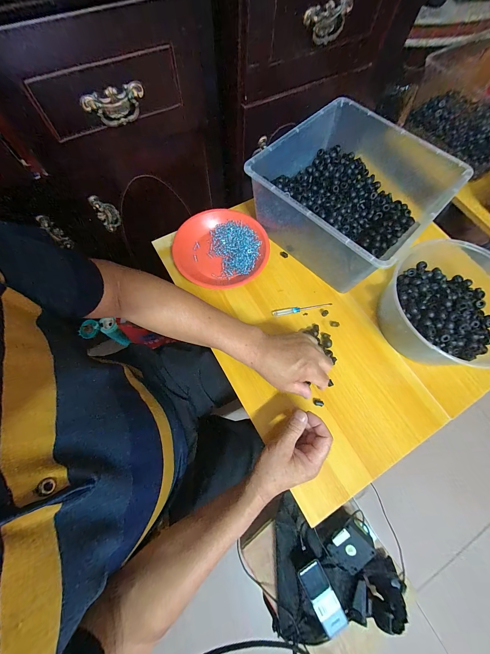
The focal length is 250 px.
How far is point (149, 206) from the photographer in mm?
570

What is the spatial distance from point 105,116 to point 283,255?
380mm

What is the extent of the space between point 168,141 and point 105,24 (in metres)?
0.16

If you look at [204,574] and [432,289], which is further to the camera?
[432,289]

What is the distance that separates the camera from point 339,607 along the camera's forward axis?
20.56 inches

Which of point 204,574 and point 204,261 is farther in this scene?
point 204,261

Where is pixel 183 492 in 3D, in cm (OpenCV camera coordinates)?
(-11.0, 29.5, 43.8)

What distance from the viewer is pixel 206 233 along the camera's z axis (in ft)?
1.82

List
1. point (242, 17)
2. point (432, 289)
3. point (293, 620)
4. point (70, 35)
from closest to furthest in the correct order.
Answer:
point (70, 35) < point (242, 17) < point (432, 289) < point (293, 620)

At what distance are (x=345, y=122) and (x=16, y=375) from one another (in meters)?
0.75

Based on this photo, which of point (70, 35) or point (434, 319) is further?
point (434, 319)

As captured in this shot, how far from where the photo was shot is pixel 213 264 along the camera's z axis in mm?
530

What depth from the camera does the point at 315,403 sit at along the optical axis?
43.4 centimetres

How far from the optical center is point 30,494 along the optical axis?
170 millimetres

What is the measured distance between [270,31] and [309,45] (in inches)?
3.18

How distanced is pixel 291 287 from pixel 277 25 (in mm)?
409

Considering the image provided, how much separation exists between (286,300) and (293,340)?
150mm

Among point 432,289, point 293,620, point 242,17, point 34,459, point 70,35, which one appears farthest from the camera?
point 293,620

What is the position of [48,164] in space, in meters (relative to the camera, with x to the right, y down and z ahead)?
(-0.327, -0.270, 0.412)

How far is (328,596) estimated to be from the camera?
0.53m

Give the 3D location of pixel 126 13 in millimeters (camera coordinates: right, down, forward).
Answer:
(-150, -395, 313)

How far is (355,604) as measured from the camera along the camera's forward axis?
551 millimetres

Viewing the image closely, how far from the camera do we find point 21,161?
0.40 m
